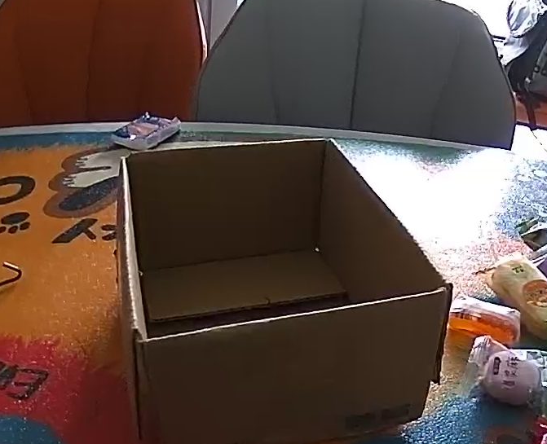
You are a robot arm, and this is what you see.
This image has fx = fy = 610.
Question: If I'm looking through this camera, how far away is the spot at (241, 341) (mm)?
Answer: 265 millimeters

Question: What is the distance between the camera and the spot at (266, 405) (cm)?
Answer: 29.0 centimeters

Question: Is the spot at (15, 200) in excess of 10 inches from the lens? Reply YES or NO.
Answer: YES

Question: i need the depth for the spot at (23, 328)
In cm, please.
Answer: 40.7 centimeters

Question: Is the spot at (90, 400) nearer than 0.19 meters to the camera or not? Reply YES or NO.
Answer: NO

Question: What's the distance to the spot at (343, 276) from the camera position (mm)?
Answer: 439 millimeters

